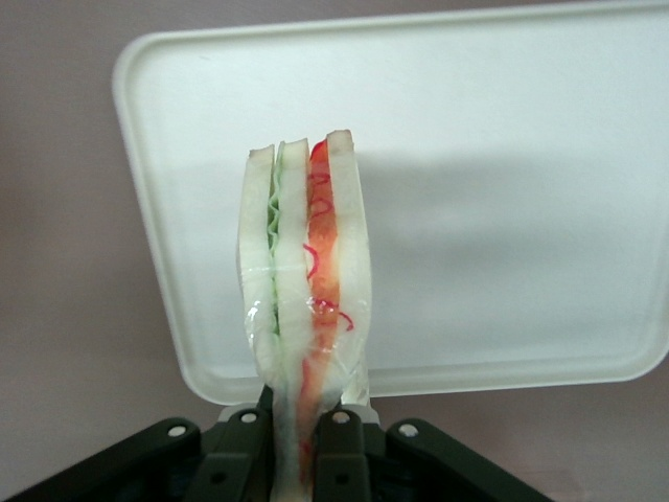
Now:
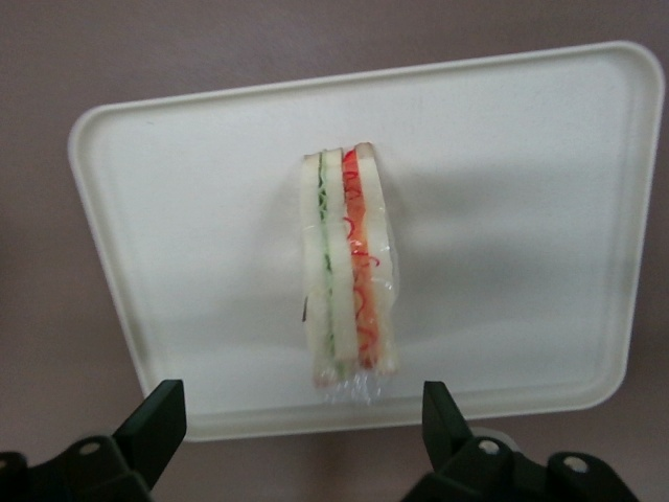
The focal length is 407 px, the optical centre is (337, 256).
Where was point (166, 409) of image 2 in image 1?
on the gripper
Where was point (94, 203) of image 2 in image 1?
[138, 144]
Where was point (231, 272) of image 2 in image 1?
hidden
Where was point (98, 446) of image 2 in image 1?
on the gripper
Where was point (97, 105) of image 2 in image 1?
[150, 32]
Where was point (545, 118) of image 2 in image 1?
[626, 77]
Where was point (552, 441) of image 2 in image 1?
[586, 413]
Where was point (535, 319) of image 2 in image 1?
[586, 289]
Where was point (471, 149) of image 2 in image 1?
[546, 106]
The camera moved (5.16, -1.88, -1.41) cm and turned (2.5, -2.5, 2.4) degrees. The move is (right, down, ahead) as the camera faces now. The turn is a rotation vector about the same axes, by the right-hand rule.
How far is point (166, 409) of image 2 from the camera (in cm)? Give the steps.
Same point in image 1: it moves with the camera, so can't triangulate
Depth by eye: about 13.3 cm
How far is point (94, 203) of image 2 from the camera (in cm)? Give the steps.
Same point in image 1: (138, 144)
Lens distortion: small
Without the rotation = (138, 144) rotated by (-2.5, 2.5, -2.4) degrees = (157, 173)
Disparity in x = 157 - 94 = 63 px
Pixels from centre = 157 - 337 = -180 px
Depth = (focal length * move right - pixels from centre * move ahead) / disparity = (407 * 5.16 - (-180) * (-1.41)) / 63 = (2100.12 - 253.8) / 63 = 1846.32 / 63 = 29.3 cm
